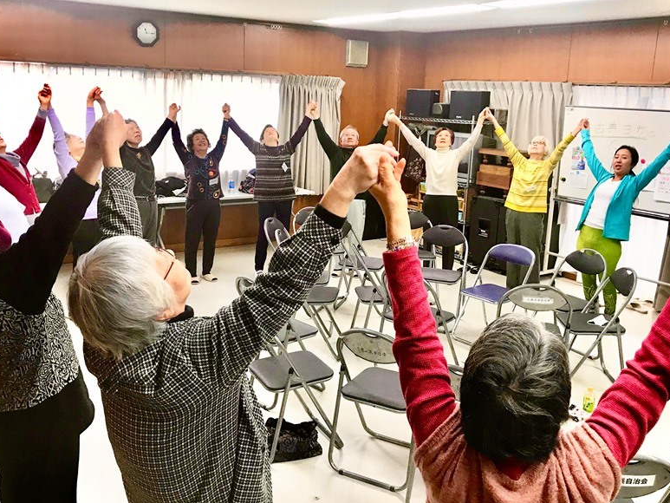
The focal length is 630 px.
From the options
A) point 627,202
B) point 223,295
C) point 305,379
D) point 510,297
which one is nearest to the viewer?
point 305,379

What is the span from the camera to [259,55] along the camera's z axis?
24.9 feet

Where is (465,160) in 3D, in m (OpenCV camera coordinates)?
(1.54, -1.08, 7.36)

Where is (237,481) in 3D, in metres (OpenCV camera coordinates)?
(-0.23, 0.54, 1.48)

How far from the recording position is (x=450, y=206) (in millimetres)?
6371

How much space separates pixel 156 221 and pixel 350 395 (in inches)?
148

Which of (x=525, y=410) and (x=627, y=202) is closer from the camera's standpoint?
(x=525, y=410)

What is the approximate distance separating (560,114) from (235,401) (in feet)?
20.4

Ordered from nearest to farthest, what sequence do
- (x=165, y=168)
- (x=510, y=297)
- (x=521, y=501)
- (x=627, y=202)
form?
1. (x=521, y=501)
2. (x=510, y=297)
3. (x=627, y=202)
4. (x=165, y=168)

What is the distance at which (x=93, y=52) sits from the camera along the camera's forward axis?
258 inches

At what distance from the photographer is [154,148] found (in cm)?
585

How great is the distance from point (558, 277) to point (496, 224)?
910mm

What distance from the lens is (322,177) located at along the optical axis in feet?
27.1

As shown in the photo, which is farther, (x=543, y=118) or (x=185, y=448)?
(x=543, y=118)

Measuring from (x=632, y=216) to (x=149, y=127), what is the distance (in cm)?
524

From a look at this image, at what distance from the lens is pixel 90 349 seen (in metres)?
1.40

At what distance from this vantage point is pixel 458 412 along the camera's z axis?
1.06 metres

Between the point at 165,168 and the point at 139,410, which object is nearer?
the point at 139,410

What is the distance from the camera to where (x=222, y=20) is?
7236 millimetres

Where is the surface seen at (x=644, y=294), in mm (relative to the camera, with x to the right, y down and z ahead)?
(3110, 431, 6208)

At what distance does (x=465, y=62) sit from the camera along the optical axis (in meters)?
7.86

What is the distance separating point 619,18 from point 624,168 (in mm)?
2008

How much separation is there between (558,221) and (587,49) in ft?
5.97
